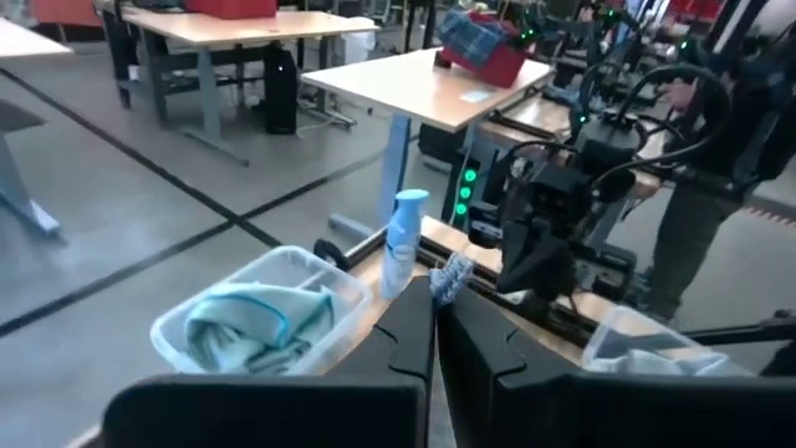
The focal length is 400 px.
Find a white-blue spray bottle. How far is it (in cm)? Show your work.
Location: (407, 217)
Edges: (387, 241), (417, 246)
Size in the image = sqrt((417 - 387)**2 + (246 - 241)**2) = 30 px
True size ~ 5.6 cm
Distance from the camera = focal length * true size / size in the image = 400 * 5.6 / 30 = 74.7 cm
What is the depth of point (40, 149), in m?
2.797
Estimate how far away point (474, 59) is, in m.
2.102
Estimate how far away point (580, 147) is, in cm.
43.7
